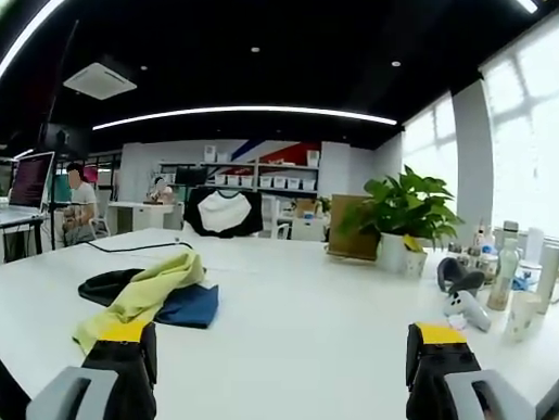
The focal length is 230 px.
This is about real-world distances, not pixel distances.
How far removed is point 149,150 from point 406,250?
265.08 inches

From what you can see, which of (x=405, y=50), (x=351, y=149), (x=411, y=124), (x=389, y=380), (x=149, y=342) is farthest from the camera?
(x=351, y=149)

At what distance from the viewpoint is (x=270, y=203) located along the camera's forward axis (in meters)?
2.585

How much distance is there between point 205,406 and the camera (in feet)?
0.508

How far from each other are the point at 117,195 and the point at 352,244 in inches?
273.93

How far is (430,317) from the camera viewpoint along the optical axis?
353 millimetres

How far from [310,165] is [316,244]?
432.9cm

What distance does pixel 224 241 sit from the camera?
1056 mm

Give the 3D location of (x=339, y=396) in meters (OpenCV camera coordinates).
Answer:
(0.065, 0.203, 0.182)

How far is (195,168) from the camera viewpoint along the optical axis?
3.935 metres

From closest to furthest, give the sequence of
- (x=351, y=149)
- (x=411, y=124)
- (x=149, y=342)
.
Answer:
1. (x=149, y=342)
2. (x=411, y=124)
3. (x=351, y=149)

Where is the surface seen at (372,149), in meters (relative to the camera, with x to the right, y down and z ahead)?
(2.351, -1.564, 5.329)

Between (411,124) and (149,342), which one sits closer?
(149,342)

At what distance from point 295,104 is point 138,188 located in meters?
4.780

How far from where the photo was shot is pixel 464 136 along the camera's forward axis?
6.439 feet

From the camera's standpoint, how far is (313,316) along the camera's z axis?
15.22 inches

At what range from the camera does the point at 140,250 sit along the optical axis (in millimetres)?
719

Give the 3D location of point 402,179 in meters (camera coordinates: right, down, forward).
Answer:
(0.418, -0.109, 0.700)

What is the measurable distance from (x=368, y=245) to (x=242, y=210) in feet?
2.428

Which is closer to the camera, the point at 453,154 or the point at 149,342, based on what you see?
the point at 149,342

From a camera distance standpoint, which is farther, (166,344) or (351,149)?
(351,149)

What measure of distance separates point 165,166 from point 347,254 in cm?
592.5

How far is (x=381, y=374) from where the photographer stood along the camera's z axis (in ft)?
0.696
